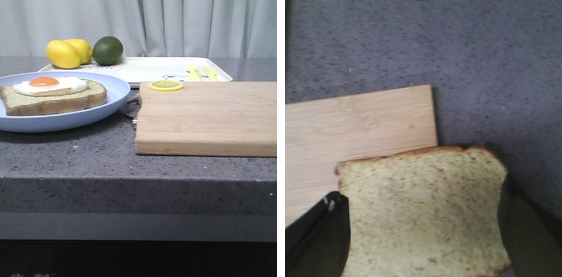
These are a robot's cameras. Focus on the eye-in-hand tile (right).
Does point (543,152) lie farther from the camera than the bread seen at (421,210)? yes
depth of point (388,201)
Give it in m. 0.242 m
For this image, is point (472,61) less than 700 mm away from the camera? yes
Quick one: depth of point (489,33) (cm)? 31.7 cm
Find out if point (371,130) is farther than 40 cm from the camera no
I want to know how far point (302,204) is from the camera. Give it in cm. 25.4 cm
